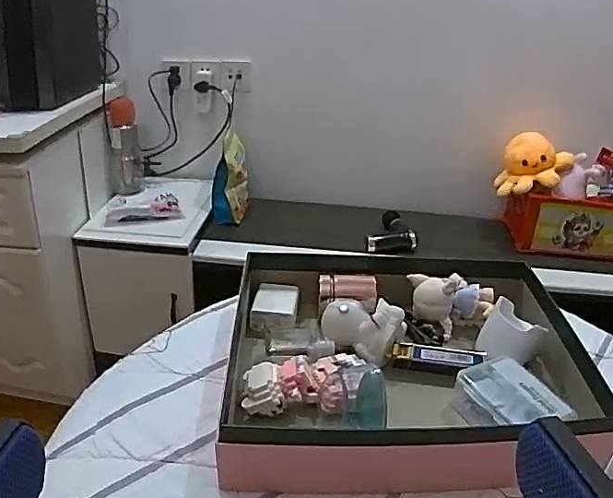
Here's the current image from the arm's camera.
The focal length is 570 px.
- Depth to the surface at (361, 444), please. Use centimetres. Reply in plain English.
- 33.7 centimetres.
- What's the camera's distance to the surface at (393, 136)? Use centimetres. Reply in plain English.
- Its depth is about 152.0 centimetres.
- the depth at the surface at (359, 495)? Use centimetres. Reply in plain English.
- Maybe 35.5 centimetres.
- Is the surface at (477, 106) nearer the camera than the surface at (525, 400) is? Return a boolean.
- False
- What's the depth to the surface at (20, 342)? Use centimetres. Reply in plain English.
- Roughly 128.4 centimetres from the viewpoint.
